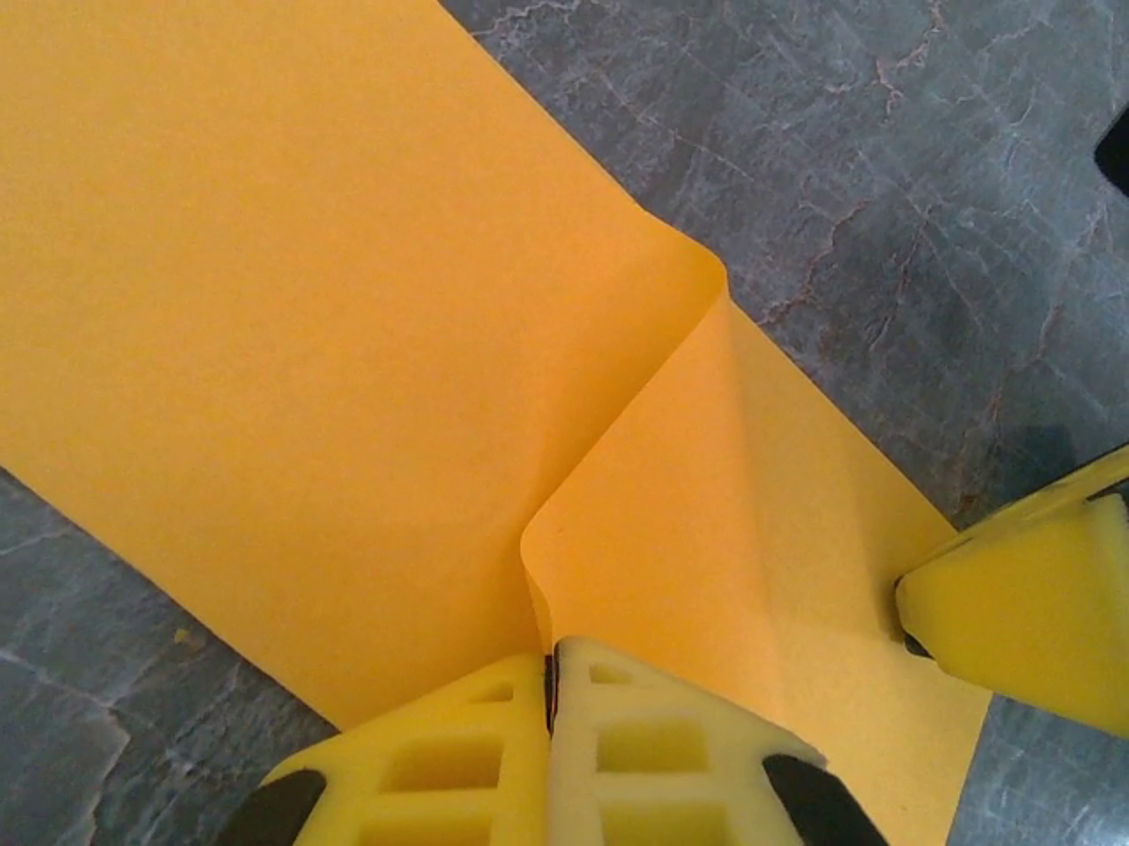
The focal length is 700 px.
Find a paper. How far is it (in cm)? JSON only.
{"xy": [358, 360], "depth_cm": 10.0}
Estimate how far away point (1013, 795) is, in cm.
13.0
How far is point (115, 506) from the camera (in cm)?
8.5
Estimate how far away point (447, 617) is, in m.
0.097
